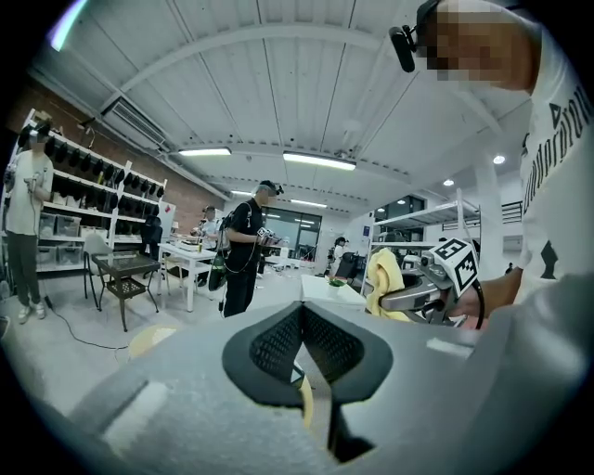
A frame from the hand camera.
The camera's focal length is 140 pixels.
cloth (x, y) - [382, 280]
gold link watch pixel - not visible
